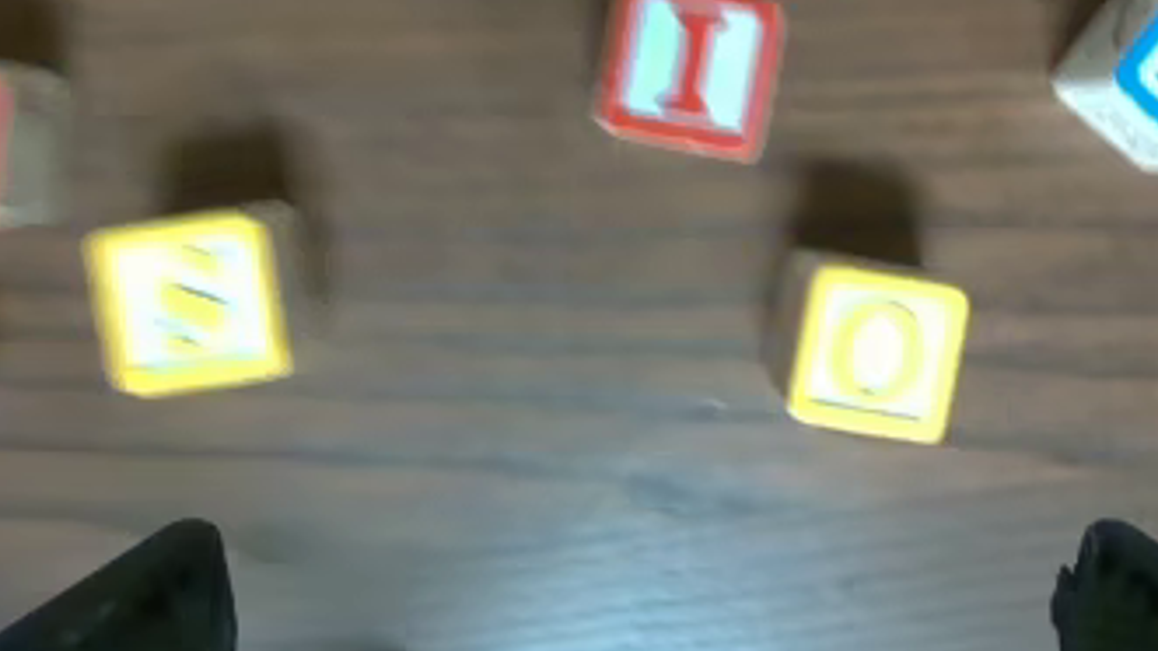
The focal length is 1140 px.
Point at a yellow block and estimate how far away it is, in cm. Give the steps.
Pixel: (183, 271)
Edge pixels: (98, 317), (278, 290)
Size in the image = √((278 − 98)² + (317 − 290)²) = 182 px
Actual size ≈ 3.3 cm
Distance = focal length × actual size ÷ size in the image = 1140 × 3.3 ÷ 182 = 20.7 cm
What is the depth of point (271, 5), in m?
0.233
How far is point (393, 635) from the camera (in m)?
0.242
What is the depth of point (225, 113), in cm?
23.4
